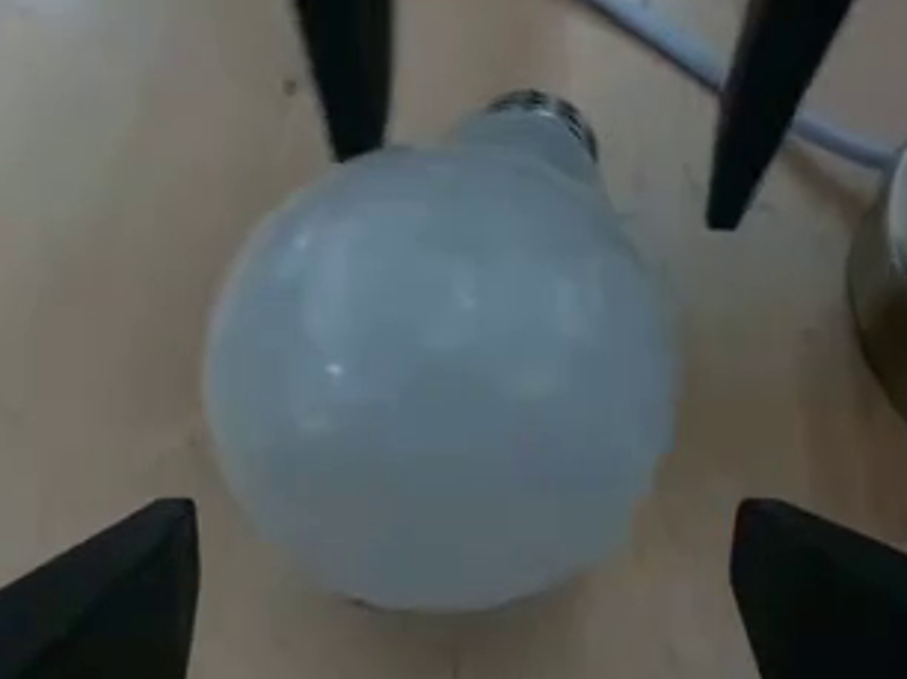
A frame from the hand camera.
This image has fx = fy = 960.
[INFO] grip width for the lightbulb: 5.5 cm
